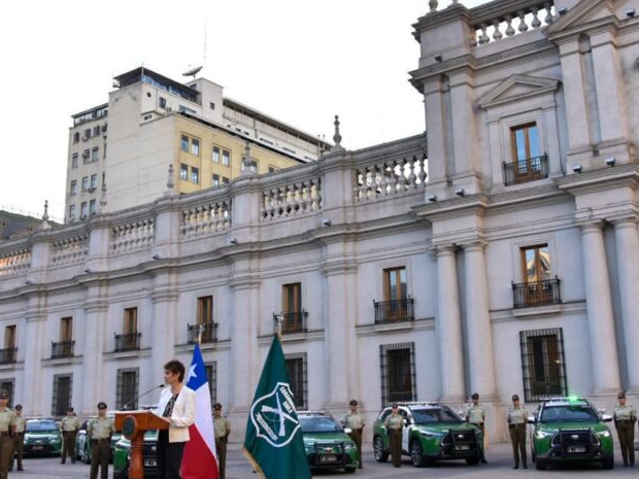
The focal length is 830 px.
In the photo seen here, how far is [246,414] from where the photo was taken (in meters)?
31.7

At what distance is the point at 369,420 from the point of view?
28725 mm

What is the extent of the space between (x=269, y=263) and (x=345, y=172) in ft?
16.2

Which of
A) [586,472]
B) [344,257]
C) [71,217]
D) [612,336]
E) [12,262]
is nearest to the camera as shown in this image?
[586,472]

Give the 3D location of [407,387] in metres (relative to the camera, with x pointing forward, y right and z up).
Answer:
(28.36, 3.00, -5.03)

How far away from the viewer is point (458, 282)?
2720 cm

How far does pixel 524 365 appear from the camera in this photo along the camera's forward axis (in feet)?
84.3

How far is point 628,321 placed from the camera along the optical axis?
2334cm

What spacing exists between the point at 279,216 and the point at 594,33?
13.8 m

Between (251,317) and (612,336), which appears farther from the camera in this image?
(251,317)

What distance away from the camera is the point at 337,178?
30.9 m

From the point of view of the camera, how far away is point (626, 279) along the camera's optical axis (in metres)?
23.6

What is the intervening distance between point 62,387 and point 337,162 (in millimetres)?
18235

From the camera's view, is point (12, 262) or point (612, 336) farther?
point (12, 262)

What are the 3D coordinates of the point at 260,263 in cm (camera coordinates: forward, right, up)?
(3301, -235, -93)

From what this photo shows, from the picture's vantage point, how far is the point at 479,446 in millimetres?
20415

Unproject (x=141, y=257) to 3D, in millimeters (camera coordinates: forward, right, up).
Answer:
(37486, -7984, -777)

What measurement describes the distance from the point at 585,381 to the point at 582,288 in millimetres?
2738

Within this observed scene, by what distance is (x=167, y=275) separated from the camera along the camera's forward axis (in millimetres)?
35833

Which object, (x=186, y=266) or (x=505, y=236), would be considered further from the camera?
(x=186, y=266)

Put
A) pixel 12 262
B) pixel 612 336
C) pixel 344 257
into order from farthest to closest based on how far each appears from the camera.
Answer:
pixel 12 262 > pixel 344 257 > pixel 612 336

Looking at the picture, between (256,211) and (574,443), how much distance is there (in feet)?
60.9

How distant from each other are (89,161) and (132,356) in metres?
41.4
